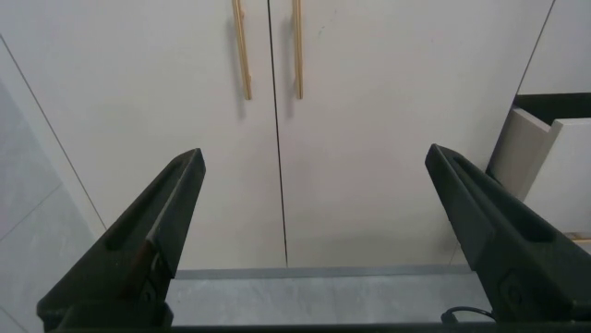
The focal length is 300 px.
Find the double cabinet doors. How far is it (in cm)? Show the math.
Position in the image: (369, 139)
Edge pixels: (55, 134), (498, 134)
Apparent size = 498 - 55 = 443 px
Real size ≈ 75.0 cm
Distance from the camera = focal length × real size / apparent size = 300 × 75.0 / 443 = 50.8 cm
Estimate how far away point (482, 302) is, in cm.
74.2
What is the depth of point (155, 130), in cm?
50.1
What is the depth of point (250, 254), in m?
0.68
